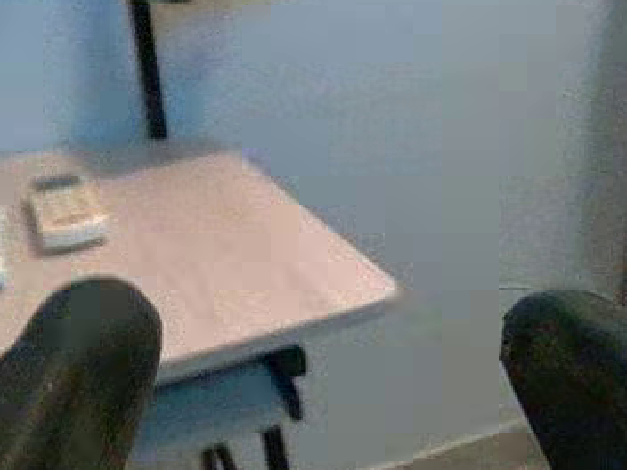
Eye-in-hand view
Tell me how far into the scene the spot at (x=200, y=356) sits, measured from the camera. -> 41.8 cm
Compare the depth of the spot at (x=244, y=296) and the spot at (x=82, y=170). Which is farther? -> the spot at (x=82, y=170)
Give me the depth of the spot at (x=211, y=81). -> 79.1 cm
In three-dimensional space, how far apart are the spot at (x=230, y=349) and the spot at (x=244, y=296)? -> 5.6 cm
